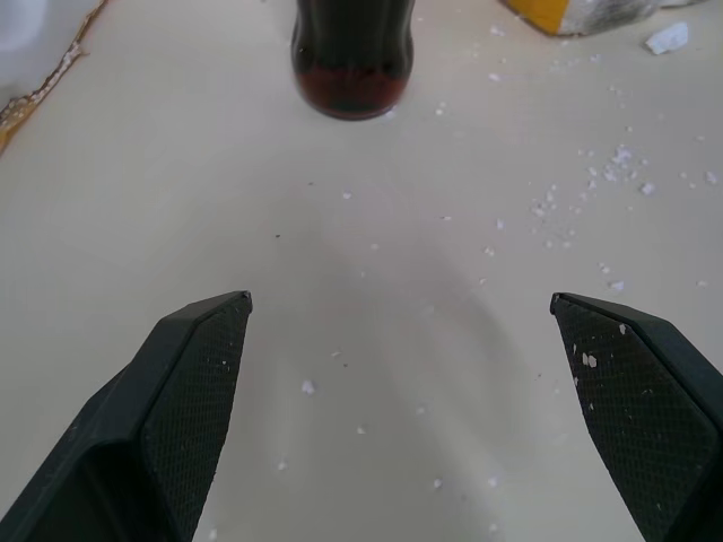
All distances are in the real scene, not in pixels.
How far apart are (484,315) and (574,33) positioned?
175 mm

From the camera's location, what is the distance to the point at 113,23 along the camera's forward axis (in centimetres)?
23.2

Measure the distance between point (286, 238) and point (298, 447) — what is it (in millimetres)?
78

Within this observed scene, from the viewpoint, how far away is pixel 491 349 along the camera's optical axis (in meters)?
0.160

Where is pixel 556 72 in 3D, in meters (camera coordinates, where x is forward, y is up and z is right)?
(0.233, 0.106, 0.103)

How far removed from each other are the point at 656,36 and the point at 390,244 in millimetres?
211

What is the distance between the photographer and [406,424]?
147 mm

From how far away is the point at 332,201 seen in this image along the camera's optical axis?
0.187 m

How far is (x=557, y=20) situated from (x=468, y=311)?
0.172 m

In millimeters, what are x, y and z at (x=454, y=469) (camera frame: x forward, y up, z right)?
(141, -63, 30)

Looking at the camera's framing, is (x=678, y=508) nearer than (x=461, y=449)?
Yes

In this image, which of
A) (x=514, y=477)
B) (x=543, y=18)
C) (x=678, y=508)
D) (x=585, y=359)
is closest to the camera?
(x=678, y=508)

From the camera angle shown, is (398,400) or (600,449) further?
(398,400)

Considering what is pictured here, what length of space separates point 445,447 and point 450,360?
0.029 meters

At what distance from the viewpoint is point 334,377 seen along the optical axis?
15.2cm

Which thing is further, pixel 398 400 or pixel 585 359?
pixel 398 400

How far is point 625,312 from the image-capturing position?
0.083m

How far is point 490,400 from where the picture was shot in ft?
0.496

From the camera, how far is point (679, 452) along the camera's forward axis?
0.208 ft

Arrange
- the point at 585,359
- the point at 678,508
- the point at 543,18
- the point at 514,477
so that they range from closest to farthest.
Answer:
1. the point at 678,508
2. the point at 585,359
3. the point at 514,477
4. the point at 543,18

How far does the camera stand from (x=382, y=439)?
0.474ft

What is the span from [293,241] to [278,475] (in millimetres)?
85

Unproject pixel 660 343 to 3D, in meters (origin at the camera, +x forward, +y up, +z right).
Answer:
(0.071, -0.012, 0.048)
